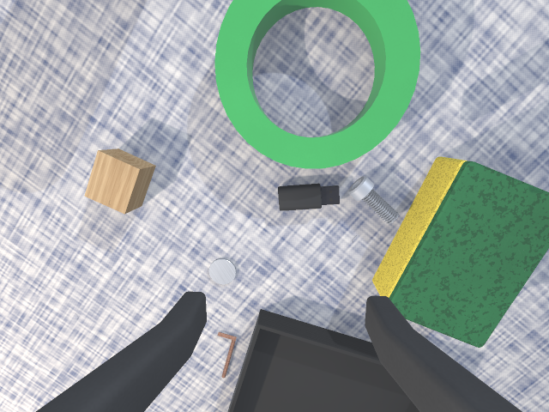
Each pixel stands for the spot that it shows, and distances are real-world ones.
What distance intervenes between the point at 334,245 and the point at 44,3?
0.805 ft

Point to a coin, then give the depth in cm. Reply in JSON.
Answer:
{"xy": [222, 271], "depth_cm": 22.3}

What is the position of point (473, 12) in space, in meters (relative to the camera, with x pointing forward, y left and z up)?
(0.177, -0.116, 0.113)

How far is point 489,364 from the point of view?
22.8cm

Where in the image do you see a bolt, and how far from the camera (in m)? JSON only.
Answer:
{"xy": [372, 199], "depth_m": 0.194}

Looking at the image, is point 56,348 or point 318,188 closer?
point 318,188

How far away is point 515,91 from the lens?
0.607 ft

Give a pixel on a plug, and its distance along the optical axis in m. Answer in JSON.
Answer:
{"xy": [307, 196], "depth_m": 0.198}

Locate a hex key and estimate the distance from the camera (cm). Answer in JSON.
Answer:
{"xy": [230, 351], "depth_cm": 23.8}

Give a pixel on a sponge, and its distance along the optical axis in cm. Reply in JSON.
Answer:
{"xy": [465, 249], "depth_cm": 16.9}

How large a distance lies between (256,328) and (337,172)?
0.399 ft

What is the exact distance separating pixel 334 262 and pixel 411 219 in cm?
5.9

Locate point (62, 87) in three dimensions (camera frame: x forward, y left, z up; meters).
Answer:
(0.203, 0.142, 0.079)

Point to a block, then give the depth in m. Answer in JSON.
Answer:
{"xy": [119, 180], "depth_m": 0.191}

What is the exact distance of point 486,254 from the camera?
0.554 feet

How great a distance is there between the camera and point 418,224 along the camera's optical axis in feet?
0.604

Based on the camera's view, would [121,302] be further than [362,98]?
Yes

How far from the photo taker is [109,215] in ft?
0.726

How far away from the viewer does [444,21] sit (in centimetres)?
17.9

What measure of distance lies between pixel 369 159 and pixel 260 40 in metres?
0.101

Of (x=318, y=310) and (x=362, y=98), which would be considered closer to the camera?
(x=362, y=98)

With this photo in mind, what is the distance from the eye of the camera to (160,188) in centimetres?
21.4

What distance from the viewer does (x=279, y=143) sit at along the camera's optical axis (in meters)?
0.178
